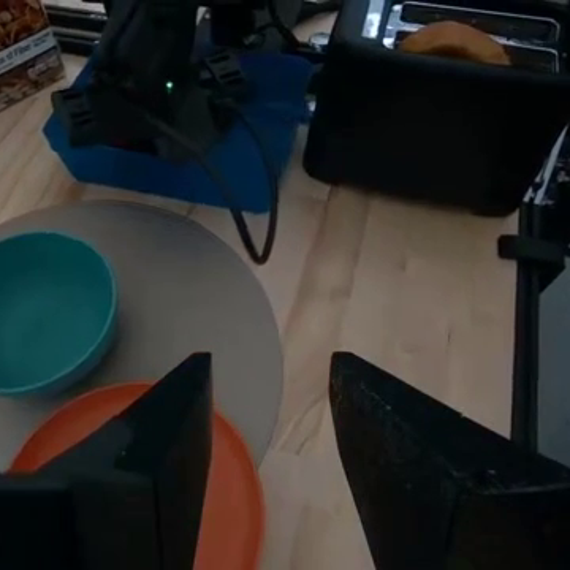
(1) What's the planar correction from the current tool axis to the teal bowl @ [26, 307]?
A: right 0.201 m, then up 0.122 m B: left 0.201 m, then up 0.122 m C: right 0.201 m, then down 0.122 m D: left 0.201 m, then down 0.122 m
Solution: D
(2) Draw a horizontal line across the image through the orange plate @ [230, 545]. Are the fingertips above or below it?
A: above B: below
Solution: A
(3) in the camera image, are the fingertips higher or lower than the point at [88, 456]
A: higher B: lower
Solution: A
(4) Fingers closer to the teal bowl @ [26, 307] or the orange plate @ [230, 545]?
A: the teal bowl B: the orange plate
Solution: B
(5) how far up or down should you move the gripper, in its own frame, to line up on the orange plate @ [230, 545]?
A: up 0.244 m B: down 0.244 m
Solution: B
